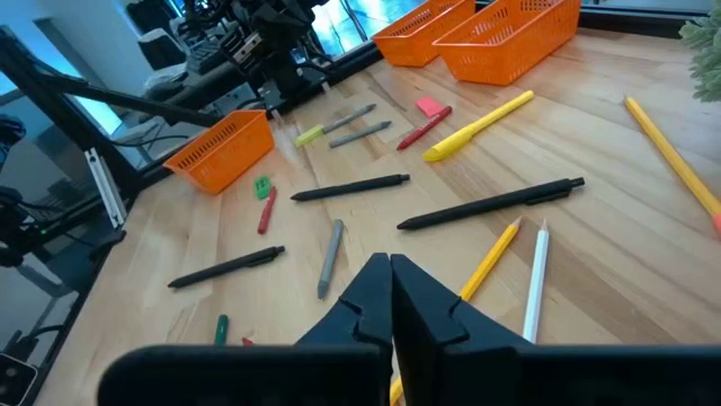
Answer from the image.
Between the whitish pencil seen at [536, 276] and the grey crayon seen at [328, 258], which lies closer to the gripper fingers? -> The whitish pencil.
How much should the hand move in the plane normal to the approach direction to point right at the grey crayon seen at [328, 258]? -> Left: 0.036 m, down: 0.100 m.
